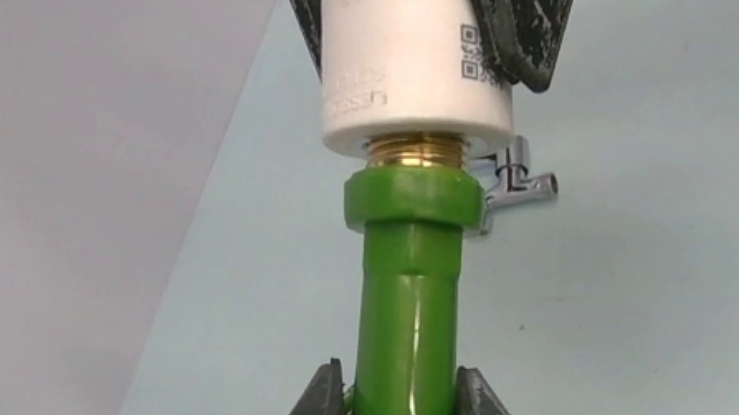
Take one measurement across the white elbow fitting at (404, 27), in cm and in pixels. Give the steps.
True size ~ 3.0 cm
Edge pixels: (322, 29), (478, 27)
Apparent size = sqrt((478 - 322)**2 + (29 - 27)**2) = 156 px
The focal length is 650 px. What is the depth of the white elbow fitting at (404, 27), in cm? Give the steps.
Distance from the camera = focal length * true size / apparent size = 650 * 3.0 / 156 = 12.5 cm
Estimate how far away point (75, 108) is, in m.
0.654
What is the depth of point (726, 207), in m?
0.459
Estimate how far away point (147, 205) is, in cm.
73.2
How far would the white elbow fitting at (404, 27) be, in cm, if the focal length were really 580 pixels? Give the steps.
Distance from the camera = focal length * true size / apparent size = 580 * 3.0 / 156 = 11.2 cm
